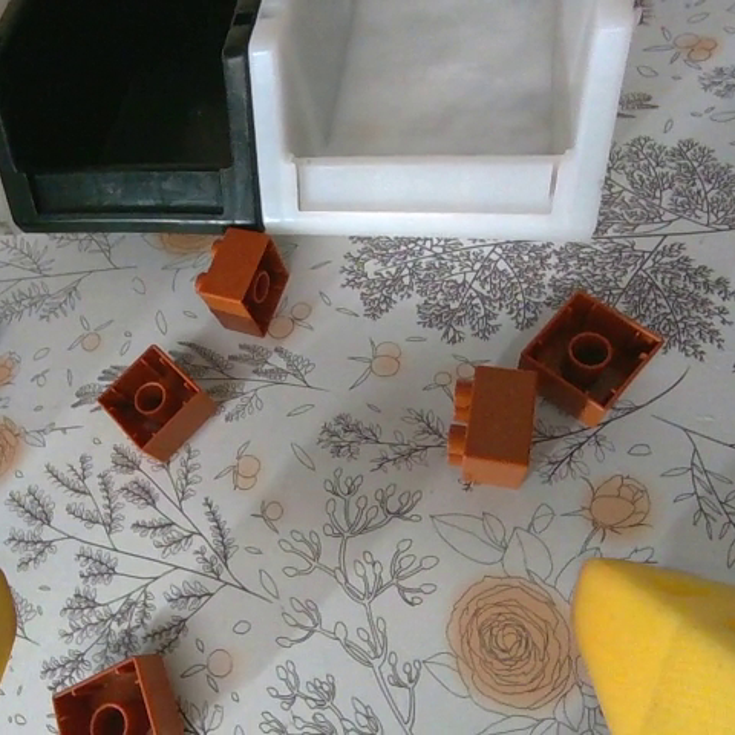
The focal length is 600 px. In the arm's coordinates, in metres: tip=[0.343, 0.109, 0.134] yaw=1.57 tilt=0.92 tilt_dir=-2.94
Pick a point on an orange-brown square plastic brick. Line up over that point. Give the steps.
Orange-brown square plastic brick: pixel (153, 401)
Where the gripper would land: (382, 629)
Offset right in the image ≈ -0.081 m
Offset up in the image ≈ 0.084 m
Image right, in the arm's axes = (cos(yaw), sin(yaw)) = (cos(1.57), sin(1.57)) = (0.001, 1.000)
Image up, in the arm's axes = (-sin(yaw), cos(yaw)) = (-1.000, 0.001)
Move = offset right × image right + offset up × image up = -0.081 × (0.001, 1.000) + 0.084 × (-1.000, 0.001) = (-0.084, -0.081) m
New position = tip + move = (0.343, 0.109) + (-0.084, -0.081) = (0.259, 0.028) m
Length of the move = √((-0.084)² + (-0.081)²) = 0.117 m
Already lined up (within 0.02 m)? 0.117 ≥ 0.02, so no
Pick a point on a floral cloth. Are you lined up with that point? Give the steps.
Floral cloth: pixel (323, 585)
Where the gripper would land: (382, 629)
Offset right in the image ≈ -0.019 m
Offset up in the image ≈ 0.015 m
Image right, in the arm's axes = (cos(yaw), sin(yaw)) = (cos(1.57), sin(1.57)) = (0.001, 1.000)
Image up, in the arm's axes = (-sin(yaw), cos(yaw)) = (-1.000, 0.001)
Move = offset right × image right + offset up × image up = -0.019 × (0.001, 1.000) + 0.015 × (-1.000, 0.001) = (-0.015, -0.019) m
New position = tip + move = (0.343, 0.109) + (-0.015, -0.019) = (0.328, 0.090) m
Length of the move = √((-0.015)² + (-0.019)²) = 0.024 m
Lined up (within 0.02 m)? 0.024 ≥ 0.02, so no
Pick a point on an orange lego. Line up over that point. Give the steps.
Orange lego: pixel (590, 351)
Where the gripper would land: (382, 629)
Offset right in the image ≈ 0.079 m
Offset up in the image ≈ 0.083 m
Image right, in the arm's axes = (cos(yaw), sin(yaw)) = (cos(1.57), sin(1.57)) = (0.001, 1.000)
Image up, in the arm's axes = (-sin(yaw), cos(yaw)) = (-1.000, 0.001)
Move = offset right × image right + offset up × image up = 0.079 × (0.001, 1.000) + 0.083 × (-1.000, 0.001) = (-0.083, 0.079) m
New position = tip + move = (0.343, 0.109) + (-0.083, 0.079) = (0.260, 0.188) m
Length of the move = √((-0.083)² + 0.079²) = 0.115 m
Already lined up (within 0.02 m)? 0.115 ≥ 0.02, so no
